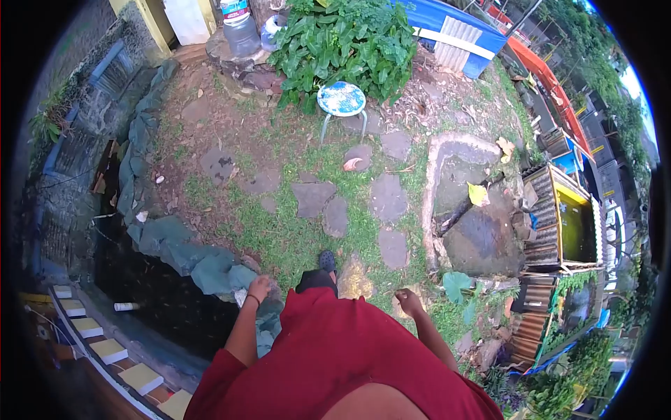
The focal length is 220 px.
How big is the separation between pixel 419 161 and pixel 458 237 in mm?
805

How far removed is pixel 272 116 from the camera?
1717 mm

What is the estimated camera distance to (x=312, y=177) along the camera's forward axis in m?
1.632

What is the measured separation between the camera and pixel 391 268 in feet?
5.104

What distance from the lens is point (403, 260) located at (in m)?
1.579

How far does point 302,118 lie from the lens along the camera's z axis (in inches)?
67.90

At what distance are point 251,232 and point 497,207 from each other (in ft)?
8.096

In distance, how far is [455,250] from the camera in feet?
5.638

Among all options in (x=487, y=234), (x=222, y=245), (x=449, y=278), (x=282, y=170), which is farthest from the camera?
(x=487, y=234)

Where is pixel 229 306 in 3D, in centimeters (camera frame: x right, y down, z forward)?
(-81.6, 67.4, 135.5)

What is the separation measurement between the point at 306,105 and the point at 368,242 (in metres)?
1.072

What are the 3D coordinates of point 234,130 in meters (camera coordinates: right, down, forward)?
(-0.937, -0.768, 1.654)

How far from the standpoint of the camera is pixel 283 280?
1.469 meters

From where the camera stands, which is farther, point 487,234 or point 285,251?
point 487,234

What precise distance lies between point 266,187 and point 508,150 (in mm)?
2600

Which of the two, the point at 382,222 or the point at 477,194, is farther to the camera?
the point at 477,194

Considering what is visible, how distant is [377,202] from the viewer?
1632 millimetres

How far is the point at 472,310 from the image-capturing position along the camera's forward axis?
54.76 inches

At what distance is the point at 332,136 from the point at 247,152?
0.727 meters

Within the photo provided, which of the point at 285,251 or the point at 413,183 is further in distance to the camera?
the point at 413,183

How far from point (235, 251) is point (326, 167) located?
952mm

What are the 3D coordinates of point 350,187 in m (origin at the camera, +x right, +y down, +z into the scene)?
(0.087, -0.216, 1.622)

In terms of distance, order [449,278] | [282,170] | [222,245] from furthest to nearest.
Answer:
[282,170] > [222,245] > [449,278]
